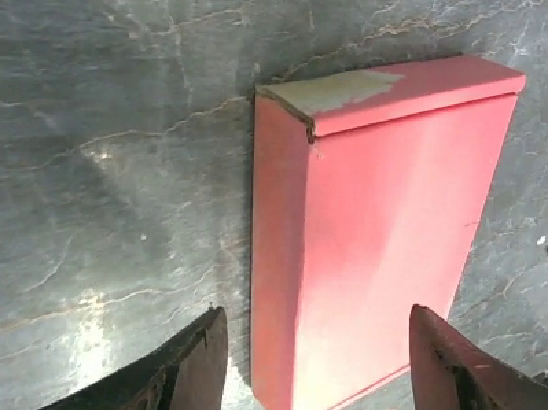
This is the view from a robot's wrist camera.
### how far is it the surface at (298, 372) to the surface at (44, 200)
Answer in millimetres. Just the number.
95

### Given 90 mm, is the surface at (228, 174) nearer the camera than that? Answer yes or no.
no

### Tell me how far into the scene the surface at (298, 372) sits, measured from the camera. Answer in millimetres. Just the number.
177

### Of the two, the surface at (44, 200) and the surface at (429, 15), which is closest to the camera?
surface at (44, 200)

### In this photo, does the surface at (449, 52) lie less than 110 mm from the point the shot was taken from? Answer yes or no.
no

